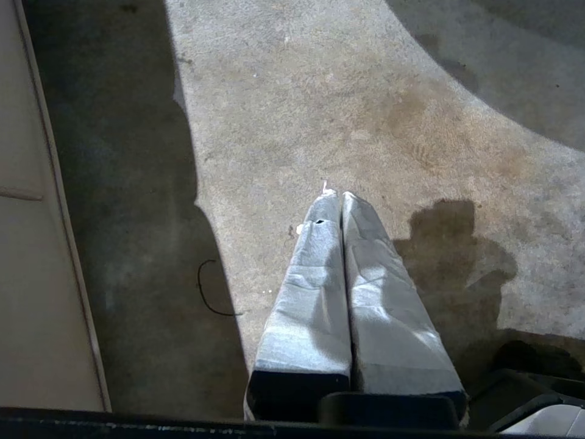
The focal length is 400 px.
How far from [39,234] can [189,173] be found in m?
0.24

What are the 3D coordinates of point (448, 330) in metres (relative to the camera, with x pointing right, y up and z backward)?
(0.235, -0.168, -0.584)

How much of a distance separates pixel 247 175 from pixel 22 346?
13.79 inches

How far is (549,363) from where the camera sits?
0.48 meters

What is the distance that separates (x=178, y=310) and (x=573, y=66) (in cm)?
69.4

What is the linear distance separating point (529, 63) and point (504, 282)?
333 mm

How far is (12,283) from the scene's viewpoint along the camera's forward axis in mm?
325

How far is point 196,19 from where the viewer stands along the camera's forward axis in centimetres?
58.8

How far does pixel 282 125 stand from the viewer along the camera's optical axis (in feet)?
1.93

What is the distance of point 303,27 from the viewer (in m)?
0.59

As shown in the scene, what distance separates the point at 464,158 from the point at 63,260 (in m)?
0.54

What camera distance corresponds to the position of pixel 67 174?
1.916ft

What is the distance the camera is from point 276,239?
58.5cm

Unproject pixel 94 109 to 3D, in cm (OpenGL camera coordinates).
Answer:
(-29.1, 16.1, -58.6)

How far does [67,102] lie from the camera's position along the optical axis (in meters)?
0.59

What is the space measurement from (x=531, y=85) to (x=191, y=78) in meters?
0.51

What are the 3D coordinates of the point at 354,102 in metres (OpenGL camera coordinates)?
(0.093, 0.173, -0.587)

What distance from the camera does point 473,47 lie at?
58.6 cm
